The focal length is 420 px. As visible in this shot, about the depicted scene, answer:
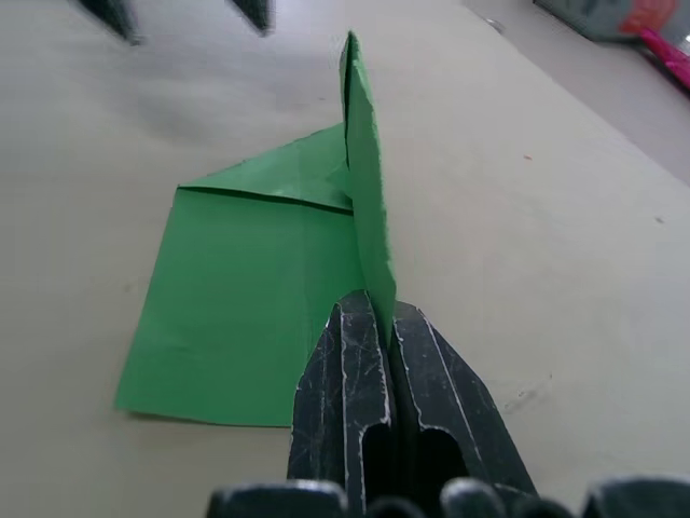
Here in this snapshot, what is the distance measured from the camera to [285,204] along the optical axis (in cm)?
13.9

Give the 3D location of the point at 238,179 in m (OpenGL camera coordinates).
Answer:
(-0.037, 0.026, -0.145)

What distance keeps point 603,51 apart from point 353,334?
46.5cm

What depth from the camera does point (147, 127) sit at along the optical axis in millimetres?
152

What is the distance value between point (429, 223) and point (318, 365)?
10.2 cm

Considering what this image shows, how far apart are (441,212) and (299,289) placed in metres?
0.07

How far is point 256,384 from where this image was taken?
10.3 centimetres

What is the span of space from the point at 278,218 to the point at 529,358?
9.1 centimetres

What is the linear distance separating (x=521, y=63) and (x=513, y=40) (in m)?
0.05

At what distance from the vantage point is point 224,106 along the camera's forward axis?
17.2cm

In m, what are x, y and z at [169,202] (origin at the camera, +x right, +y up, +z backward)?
(-0.057, 0.017, -0.135)

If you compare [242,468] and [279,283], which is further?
[279,283]

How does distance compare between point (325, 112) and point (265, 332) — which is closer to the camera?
point (265, 332)

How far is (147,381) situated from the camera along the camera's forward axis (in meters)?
0.10

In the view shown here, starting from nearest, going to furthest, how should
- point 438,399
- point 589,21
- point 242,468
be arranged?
1. point 438,399
2. point 242,468
3. point 589,21

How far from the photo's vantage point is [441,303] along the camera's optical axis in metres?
0.14

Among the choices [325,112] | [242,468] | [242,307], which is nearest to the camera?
[242,468]

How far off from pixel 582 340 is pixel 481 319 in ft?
0.13

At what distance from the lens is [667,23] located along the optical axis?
16.95 inches

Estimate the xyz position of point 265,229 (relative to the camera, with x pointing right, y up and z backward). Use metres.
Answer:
(-0.025, 0.008, -0.131)

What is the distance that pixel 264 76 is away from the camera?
0.636ft

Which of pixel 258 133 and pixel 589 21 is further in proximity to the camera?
pixel 589 21

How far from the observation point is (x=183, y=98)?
168 millimetres
